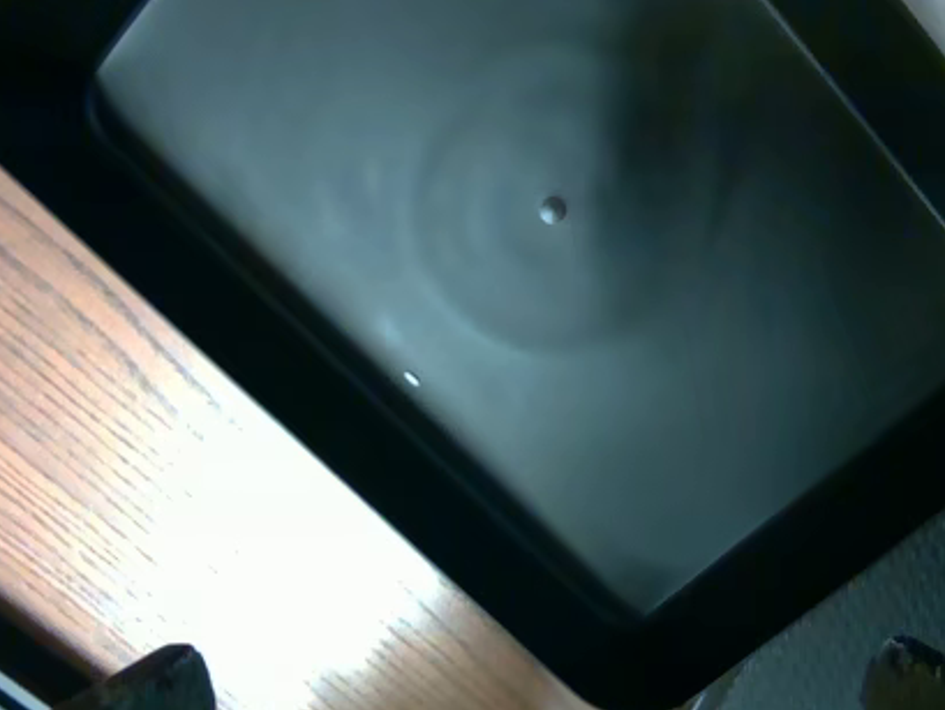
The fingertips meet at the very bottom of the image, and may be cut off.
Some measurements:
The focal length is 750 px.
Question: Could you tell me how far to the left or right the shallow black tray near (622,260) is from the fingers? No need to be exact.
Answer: right 3 centimeters

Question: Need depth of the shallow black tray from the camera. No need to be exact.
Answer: 23 centimeters

